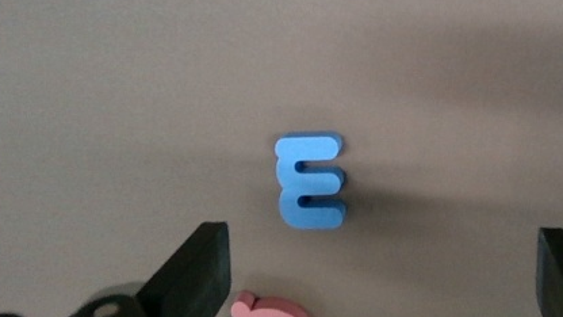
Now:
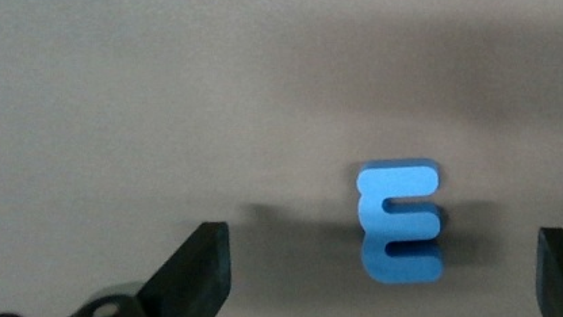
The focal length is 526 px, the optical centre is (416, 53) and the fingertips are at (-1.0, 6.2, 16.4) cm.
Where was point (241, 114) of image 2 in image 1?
[188, 93]
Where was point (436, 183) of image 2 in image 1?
[338, 150]
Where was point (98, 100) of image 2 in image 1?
[76, 81]
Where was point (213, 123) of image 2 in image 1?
[165, 101]
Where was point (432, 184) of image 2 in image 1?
[335, 151]
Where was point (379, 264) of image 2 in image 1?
[293, 213]
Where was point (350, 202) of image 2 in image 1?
[270, 163]
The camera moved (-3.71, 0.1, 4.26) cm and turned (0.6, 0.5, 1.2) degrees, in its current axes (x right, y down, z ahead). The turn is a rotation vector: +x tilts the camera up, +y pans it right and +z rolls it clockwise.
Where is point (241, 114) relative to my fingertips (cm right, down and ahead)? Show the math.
Match in image 1: (188, 93)
Lens distortion: small
Corrected for the turn = (188, 93) rotated by (-0.6, -0.5, -1.2) degrees = (183, 104)
Shift in x = 183 - 241 = -58 px
Pixels from centre = 183 - 416 = -233 px
Depth = (focal length * move right - pixels from centre * move ahead) / shift = (526 * (-3.71) - (-233) * 4.26) / (-58) = (-1951.46 - (-992.58)) / (-58) = -958.88 / (-58) = 16.5 cm
Right of the camera = (x - centre x) * depth / focal length = (241 - 416) * 16.5 / 526 = -5.5 cm
Down from the camera = (y - centre y) * depth / focal length = (114 - 53) * 16.5 / 526 = 1.9 cm
From the fingertips = (right, down, depth) - fingertips = (-5.5, 1.9, 16.5) - (-1.0, 6.2, 16.4) = (-4.5, -4.3, 0.1) cm
Between the fingers? no
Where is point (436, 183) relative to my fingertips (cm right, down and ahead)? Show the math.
Match in image 1: (338, 150)
Lens distortion: small
Corrected for the turn = (338, 150) rotated by (-0.6, -0.5, -1.2) degrees = (335, 158)
Shift in x = 335 - 436 = -101 px
Pixels from centre = 335 - 416 = -81 px
Depth = (focal length * move right - pixels from centre * move ahead) / shift = (526 * (-3.71) - (-81) * 4.26) / (-101) = (-1951.46 - (-345.06)) / (-101) = -1606.4 / (-101) = 15.9 cm
Right of the camera = (x - centre x) * depth / focal length = (436 - 416) * 15.9 / 526 = 0.6 cm
Down from the camera = (y - centre y) * depth / focal length = (183 - 53) * 15.9 / 526 = 3.9 cm
From the fingertips = (right, down, depth) - fingertips = (0.6, 3.9, 15.9) - (-1.0, 6.2, 16.4) = (1.6, -2.3, -0.5) cm
Between the fingers? no
